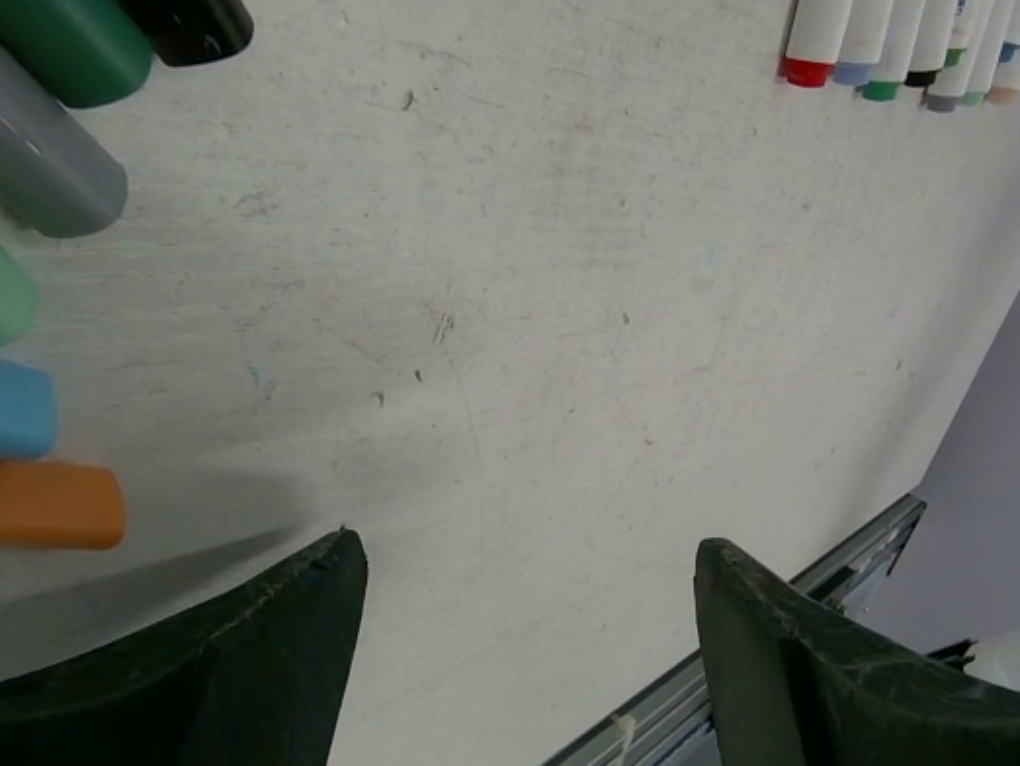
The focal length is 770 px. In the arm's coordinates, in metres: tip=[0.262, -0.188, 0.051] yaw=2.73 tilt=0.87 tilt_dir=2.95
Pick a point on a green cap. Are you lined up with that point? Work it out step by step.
Green cap: at (878, 88)
Going straight down, the gripper lands at: (398, 466)
Offset right in the picture ≈ 0.190 m
Offset up in the picture ≈ 0.042 m
Picture right, in the arm's axes = (cos(yaw), sin(yaw)) = (cos(2.73), sin(2.73)) = (-0.916, 0.400)
Picture up, in the arm's axes = (-sin(yaw), cos(yaw)) = (-0.400, -0.916)
Move = offset right · picture right + offset up · picture up = 0.190 · (-0.916, 0.400) + 0.042 · (-0.400, -0.916) = (-0.191, 0.038) m
Goal = tip + move = (0.262, -0.188) + (-0.191, 0.038) = (0.071, -0.150) m
Distance to move = √((-0.191)² + 0.038²) = 0.195 m
Lined up (within 0.02 m)? 0.195 ≥ 0.02, so no
